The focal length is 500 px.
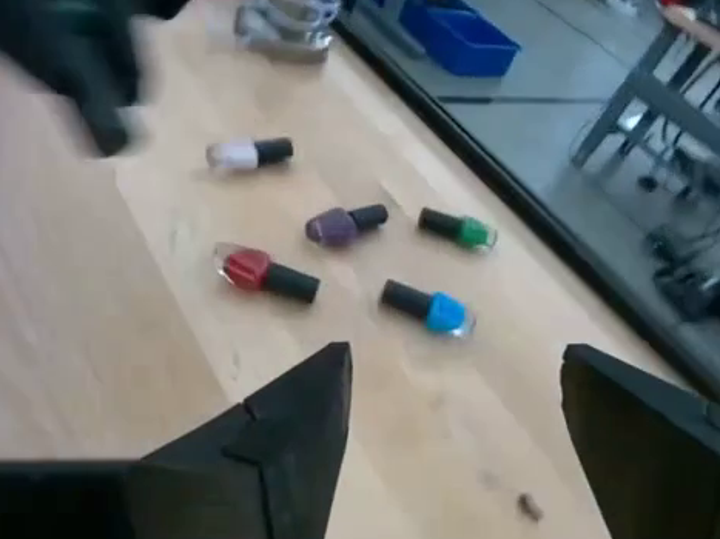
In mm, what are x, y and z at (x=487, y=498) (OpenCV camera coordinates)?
(66, 117, 248)

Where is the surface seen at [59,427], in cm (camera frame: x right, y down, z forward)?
(-12.4, 6.6, 21.7)

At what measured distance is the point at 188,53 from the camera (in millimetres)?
455

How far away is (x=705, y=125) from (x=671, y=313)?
95.2 cm

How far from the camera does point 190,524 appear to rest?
1.75 inches

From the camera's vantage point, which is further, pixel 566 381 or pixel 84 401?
pixel 84 401

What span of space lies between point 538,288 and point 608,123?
2479 mm

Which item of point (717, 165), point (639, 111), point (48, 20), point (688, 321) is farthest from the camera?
point (639, 111)

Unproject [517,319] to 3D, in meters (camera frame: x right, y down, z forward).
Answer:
(0.112, 0.036, 0.346)

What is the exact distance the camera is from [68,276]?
0.267m

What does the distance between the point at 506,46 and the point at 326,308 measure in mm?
3095

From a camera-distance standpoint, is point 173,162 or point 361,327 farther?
point 173,162

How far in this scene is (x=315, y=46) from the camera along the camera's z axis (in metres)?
0.508

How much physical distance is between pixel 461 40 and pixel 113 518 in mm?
3036

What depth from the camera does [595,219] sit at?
223.2cm

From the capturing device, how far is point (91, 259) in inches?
10.91

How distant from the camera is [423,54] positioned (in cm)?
287.8

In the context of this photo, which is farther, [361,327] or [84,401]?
[361,327]

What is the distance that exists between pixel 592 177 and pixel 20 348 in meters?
2.739

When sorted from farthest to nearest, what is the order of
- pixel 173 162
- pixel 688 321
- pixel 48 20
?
1. pixel 688 321
2. pixel 173 162
3. pixel 48 20

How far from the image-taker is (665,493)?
0.065m

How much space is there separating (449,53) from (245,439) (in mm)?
3052

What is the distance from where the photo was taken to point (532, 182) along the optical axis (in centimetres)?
227.9
